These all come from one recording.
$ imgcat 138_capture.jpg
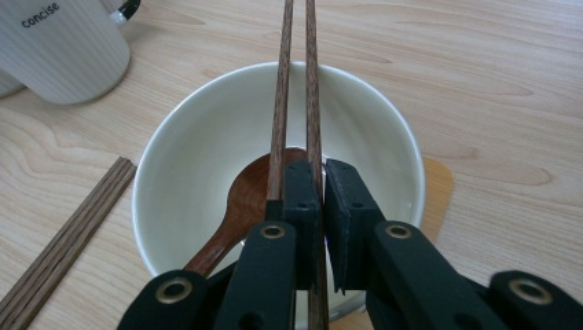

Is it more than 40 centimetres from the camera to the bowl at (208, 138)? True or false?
false
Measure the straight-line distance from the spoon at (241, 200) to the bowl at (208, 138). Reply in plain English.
The estimated distance from the bowl at (208, 138) to the spoon at (241, 200) is 4.4 centimetres.
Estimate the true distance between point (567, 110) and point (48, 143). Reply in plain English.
Straight-line distance, point (567, 110) to point (48, 143): 37.9 centimetres.
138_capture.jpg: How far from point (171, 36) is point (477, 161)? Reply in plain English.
Taking depth into account, point (477, 161) and point (171, 36) are 27.5 centimetres apart.
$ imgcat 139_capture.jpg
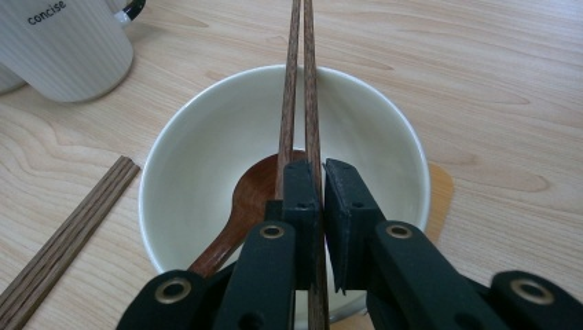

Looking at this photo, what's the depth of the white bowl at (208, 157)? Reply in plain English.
The camera depth at the white bowl at (208, 157) is 16.3 centimetres.
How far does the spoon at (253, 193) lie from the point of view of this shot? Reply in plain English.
The spoon at (253, 193) lies at roughly 14.9 centimetres from the camera.
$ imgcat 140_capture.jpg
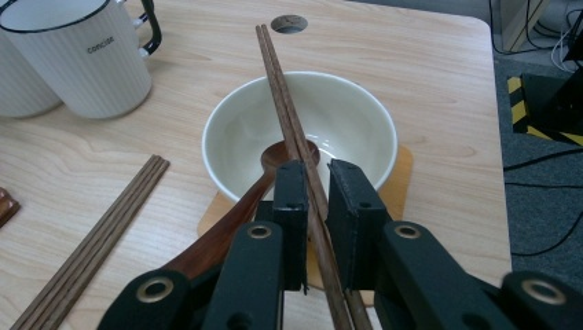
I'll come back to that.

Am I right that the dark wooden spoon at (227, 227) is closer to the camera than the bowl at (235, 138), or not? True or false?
true
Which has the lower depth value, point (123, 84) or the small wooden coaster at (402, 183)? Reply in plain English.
Of point (123, 84) and the small wooden coaster at (402, 183), nearest the camera position is the small wooden coaster at (402, 183).
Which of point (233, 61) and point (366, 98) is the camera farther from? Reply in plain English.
Of point (233, 61) and point (366, 98), the one with the larger depth is point (233, 61).
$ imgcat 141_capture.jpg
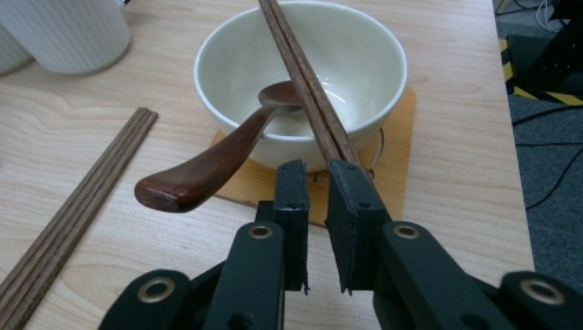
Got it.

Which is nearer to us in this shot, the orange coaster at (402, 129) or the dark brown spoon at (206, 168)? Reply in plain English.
Looking at the orange coaster at (402, 129) and the dark brown spoon at (206, 168), the camera sits closer to the dark brown spoon.
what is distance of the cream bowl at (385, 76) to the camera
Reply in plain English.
Judging by eye, the cream bowl at (385, 76) is 18.4 centimetres from the camera.
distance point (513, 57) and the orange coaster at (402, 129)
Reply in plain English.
distance from point (513, 57) to the orange coaster at (402, 129) is roughly 124.4 centimetres
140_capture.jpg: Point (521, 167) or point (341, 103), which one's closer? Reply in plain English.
Looking at point (341, 103) and point (521, 167), what sits nearer the lens is point (341, 103).
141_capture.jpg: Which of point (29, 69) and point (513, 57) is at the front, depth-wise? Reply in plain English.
Of point (513, 57) and point (29, 69), the one nearer the lens is point (29, 69).
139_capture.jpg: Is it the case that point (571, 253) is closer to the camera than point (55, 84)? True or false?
true
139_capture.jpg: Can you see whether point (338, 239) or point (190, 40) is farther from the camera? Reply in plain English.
Of the two, point (338, 239) and point (190, 40), the farther is point (190, 40).
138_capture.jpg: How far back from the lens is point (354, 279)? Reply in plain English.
The range from the camera to point (354, 279) is 7.8 centimetres.
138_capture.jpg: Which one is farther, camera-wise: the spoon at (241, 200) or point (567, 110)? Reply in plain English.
Between point (567, 110) and the spoon at (241, 200), the one that lies farther from the camera is point (567, 110).
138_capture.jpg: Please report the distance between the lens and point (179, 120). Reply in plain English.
The distance between the lens and point (179, 120) is 14.6 centimetres.
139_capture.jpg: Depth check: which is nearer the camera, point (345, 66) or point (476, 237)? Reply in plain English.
Between point (345, 66) and point (476, 237), the one more in the foreground is point (476, 237).
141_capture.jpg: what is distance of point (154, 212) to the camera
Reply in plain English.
The distance between the lens and point (154, 212) is 19.7 centimetres.
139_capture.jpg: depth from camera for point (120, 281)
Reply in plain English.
Point (120, 281) appears at a camera distance of 17.7 centimetres.
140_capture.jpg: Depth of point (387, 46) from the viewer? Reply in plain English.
Point (387, 46) is at a depth of 35.9 centimetres.
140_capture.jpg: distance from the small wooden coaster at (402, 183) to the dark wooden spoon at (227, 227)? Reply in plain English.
Measured in 3D, the distance from the small wooden coaster at (402, 183) to the dark wooden spoon at (227, 227) is 16.3 centimetres.
